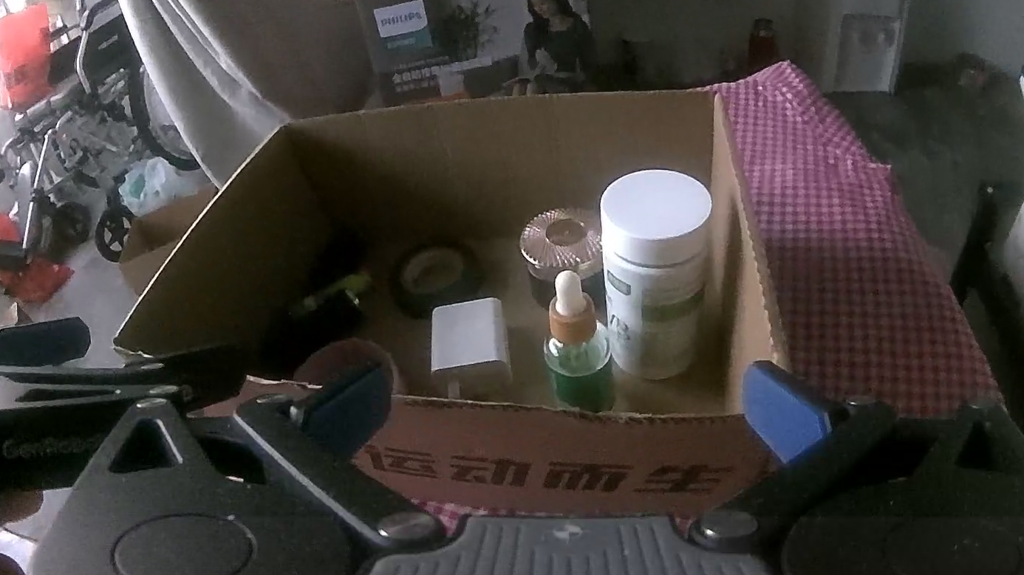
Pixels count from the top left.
Operator: How far should the jaws open to grab the white-capped bottle @ (x=658, y=269)?
Options: 0.025 metres | 0.046 metres
Robot: 0.046 metres
Operator: If you measured from the camera, would the white charger block @ (x=468, y=339) or the small green dropper bottle @ (x=576, y=344) be closer?
Options: the white charger block | the small green dropper bottle
Robot: the small green dropper bottle
Operator: How far into the scene is the pink checked cloth @ (x=854, y=248), counting from the camera?
Options: 0.346 metres | 0.160 metres
Robot: 0.346 metres
Operator: Which one is closer to the lens, the white-capped bottle @ (x=658, y=269) or the ribbed gold lid @ (x=562, y=248), in this image?
Options: the white-capped bottle | the ribbed gold lid
Robot: the white-capped bottle
